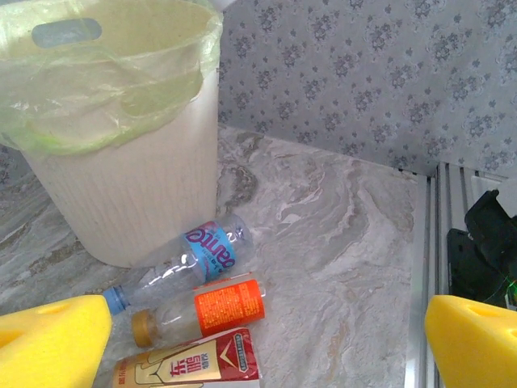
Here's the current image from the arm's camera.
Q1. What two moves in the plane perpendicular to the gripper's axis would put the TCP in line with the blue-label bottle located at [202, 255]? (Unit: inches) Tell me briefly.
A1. Move the gripper 3.2 inches left and 6.7 inches down.

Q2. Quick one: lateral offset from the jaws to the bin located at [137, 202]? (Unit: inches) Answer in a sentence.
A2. Measured left/right from the fingertips, the bin located at [137, 202] sits 5.8 inches left.

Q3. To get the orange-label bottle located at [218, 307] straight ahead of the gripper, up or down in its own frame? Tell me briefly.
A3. You'd move down.

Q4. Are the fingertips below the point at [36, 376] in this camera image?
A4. No.

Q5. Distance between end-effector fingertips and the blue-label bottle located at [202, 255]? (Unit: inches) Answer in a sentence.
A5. The Euclidean distance from the gripper fingertips to the blue-label bottle located at [202, 255] is 12.6 inches.

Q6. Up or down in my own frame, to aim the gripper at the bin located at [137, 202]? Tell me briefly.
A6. Shift down.

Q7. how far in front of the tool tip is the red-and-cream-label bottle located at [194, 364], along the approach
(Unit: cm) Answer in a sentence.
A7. Along the tool axis, the red-and-cream-label bottle located at [194, 364] sits beyond the tool tip by 13.2 centimetres.

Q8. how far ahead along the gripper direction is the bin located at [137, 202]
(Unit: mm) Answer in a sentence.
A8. Measured along the approach axis, the fingertips are short of the bin located at [137, 202] by 253 millimetres.

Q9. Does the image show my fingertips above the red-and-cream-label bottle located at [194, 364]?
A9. Yes.

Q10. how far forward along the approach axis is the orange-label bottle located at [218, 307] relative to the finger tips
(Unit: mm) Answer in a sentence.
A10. Counting only the direction the gripper points, the orange-label bottle located at [218, 307] is ahead of the jaw tips by 197 millimetres.

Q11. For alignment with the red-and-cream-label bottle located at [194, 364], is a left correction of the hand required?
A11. yes

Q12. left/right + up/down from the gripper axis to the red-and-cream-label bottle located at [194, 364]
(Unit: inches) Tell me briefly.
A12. It's 2.7 inches left and 8.1 inches down.

